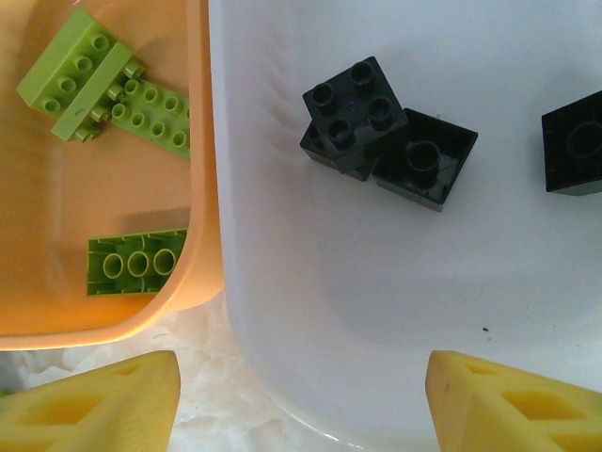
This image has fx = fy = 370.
Going sideways, which direction moves the gripper away from the white tray at (352,280): right or left?
Answer:
left
Comparing the gripper with the lime green brick at (90,107), is the gripper the one farther to the right?
Answer:
Yes.
I need the image direction: is the lime green brick at (90,107) up or down from the white tray at (352,280) in this shot?
Answer:
up
